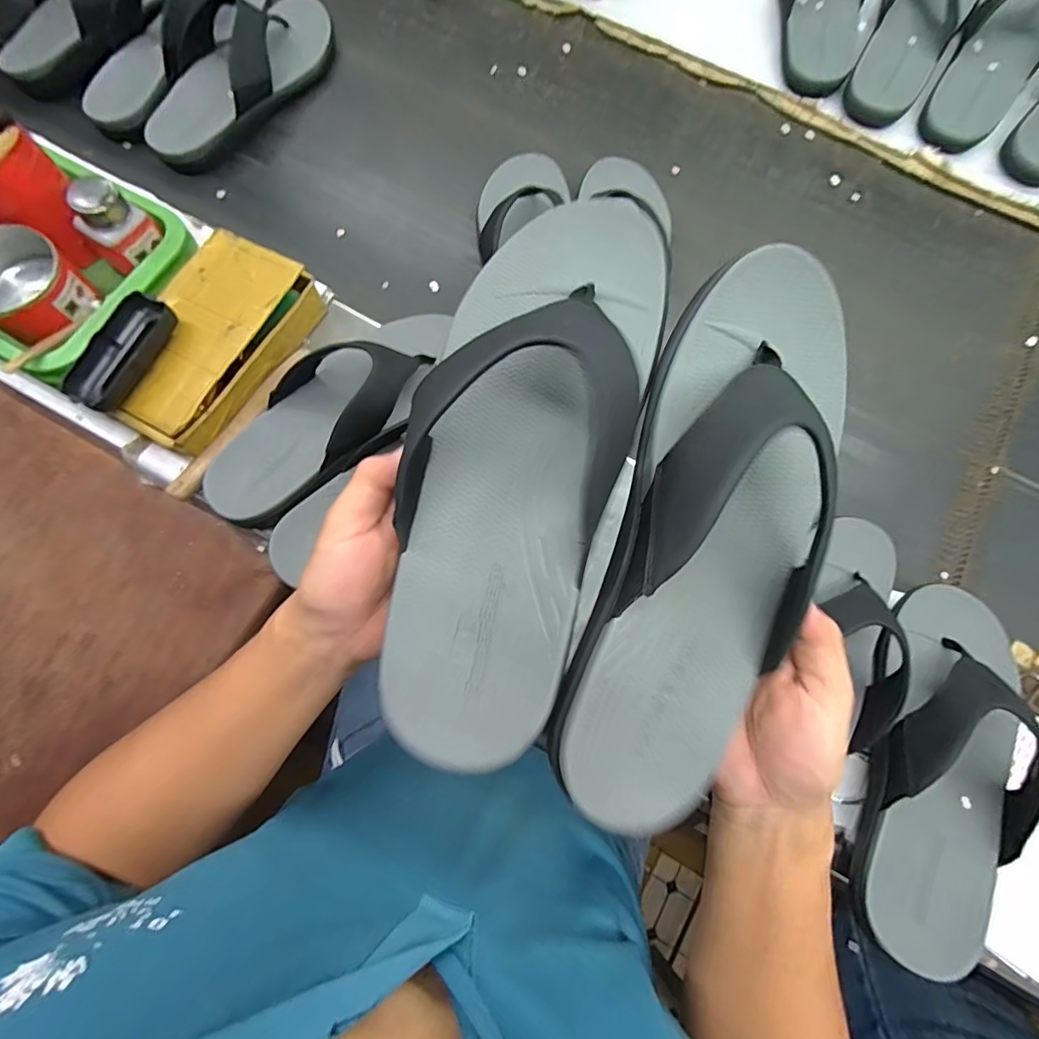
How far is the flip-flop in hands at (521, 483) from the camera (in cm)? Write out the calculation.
Opposite edges: (587, 200), (422, 762)
Physical span ≈ 26.3 cm
Span in pixels = √((587 − 422)² + (762 − 200)²) = 586 px
Focal length ≈ 500 px
Depth = focal length × physical span / span in pixels = 500 × 26.3 / 586 = 22.4 cm
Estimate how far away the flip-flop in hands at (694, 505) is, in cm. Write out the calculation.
Opposite edges: (799, 247), (623, 834)
Physical span ≈ 27.1 cm
Span in pixels = √((799 − 623)² + (834 − 247)²) = 613 px
Depth = focal length × physical span / span in pixels = 500 × 27.1 / 613 = 22.1 cm
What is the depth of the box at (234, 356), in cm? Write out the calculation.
Opposite edges: (285, 257), (131, 427)
Physical span ≈ 21.6 cm
Span in pixels = √((285 − 131)² + (427 − 257)²) = 229 px
Depth = focal length × physical span / span in pixels = 500 × 21.6 / 229 = 47.2 cm
